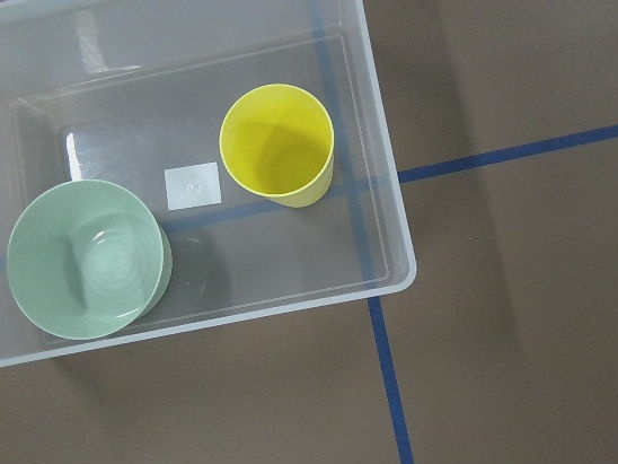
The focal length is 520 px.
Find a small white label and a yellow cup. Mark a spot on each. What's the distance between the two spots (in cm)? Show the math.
Small white label: at (192, 185), depth ≈ 43.3 cm
Yellow cup: at (276, 132), depth ≈ 40.3 cm
Offset in the image plane ≈ 8.3 cm
Depth offset = 43.3 − 40.3 = 3.0 cm
Distance = √(offset in the image plane² + depth offset²) = √(8.3² + 3.0²) = 8.8 cm
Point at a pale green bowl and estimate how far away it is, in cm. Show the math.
Pixel: (88, 251)
Opposite edges: (41, 194), (127, 323)
Apparent size = √((127 − 41)² + (323 − 194)²) = 155 px
Physical size ≈ 11.5 cm
Depth = focal length × physical size ÷ apparent size = 520 × 11.5 ÷ 155 = 38.6 cm
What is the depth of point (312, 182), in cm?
34.0
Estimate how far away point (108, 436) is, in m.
0.416
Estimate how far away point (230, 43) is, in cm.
43.2
